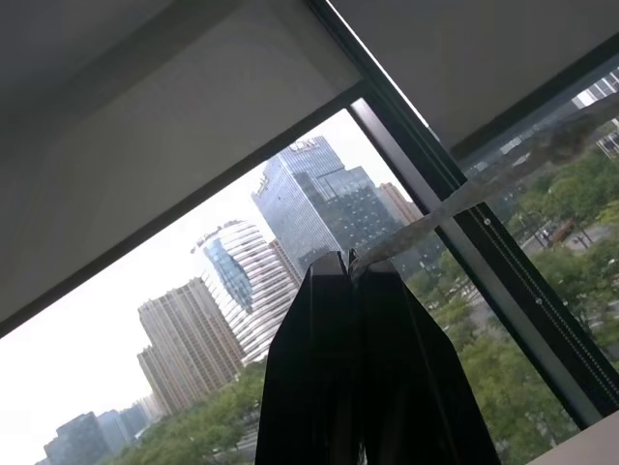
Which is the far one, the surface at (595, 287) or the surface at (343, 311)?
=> surface at (595, 287)
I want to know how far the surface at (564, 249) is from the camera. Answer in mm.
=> 908
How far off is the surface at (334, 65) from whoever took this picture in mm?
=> 898
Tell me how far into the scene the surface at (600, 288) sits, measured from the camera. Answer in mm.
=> 888
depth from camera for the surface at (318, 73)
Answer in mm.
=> 900
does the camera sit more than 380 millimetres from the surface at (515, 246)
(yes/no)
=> Yes.
